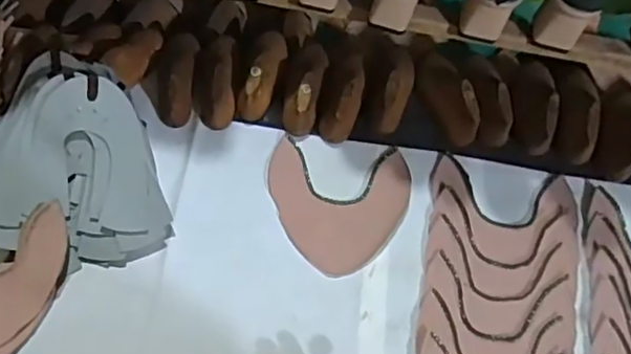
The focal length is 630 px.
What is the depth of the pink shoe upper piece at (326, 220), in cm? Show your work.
Opposite edges: (268, 192), (410, 192)
Actual span ~ 16.6 cm
Apparent span = 410 - 268 = 142 px
Distance = focal length * actual span / apparent span = 630 * 16.6 / 142 = 73.6 cm
